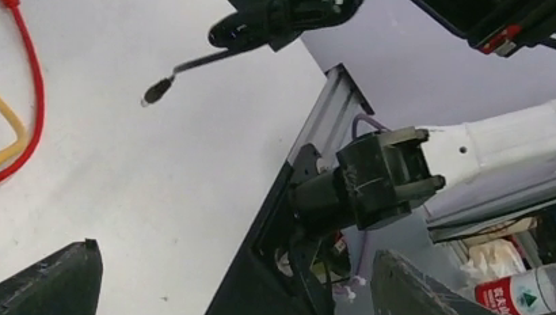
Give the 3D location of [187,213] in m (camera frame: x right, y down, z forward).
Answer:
(-0.077, 0.048, 0.496)

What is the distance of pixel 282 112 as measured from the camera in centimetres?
69.3

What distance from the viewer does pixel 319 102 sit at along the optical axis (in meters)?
0.78

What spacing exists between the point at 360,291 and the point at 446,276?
27.9 centimetres

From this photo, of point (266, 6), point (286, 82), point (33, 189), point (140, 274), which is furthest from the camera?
point (286, 82)

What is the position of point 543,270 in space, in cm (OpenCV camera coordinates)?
(37.0, 15.9, 82.6)

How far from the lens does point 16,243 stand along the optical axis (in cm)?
36.0

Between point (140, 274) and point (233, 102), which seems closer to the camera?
point (140, 274)

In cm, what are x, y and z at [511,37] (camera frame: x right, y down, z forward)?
(10.7, -5.5, 27.6)

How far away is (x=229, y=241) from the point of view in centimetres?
52.7

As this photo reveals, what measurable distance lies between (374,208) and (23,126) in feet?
1.01

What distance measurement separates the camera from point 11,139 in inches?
15.20

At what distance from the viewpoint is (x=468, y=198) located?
90.8 centimetres

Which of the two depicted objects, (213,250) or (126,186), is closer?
(126,186)

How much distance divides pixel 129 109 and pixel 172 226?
104 mm

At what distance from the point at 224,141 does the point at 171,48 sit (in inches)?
4.05

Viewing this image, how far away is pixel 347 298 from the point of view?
0.64 metres

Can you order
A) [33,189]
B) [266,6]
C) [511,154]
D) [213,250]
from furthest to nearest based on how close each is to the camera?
[511,154]
[213,250]
[33,189]
[266,6]

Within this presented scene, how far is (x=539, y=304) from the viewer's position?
813 mm

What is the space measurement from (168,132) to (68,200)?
0.13m

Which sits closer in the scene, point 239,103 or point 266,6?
point 266,6

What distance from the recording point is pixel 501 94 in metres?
0.82

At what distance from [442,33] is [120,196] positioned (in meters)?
0.53
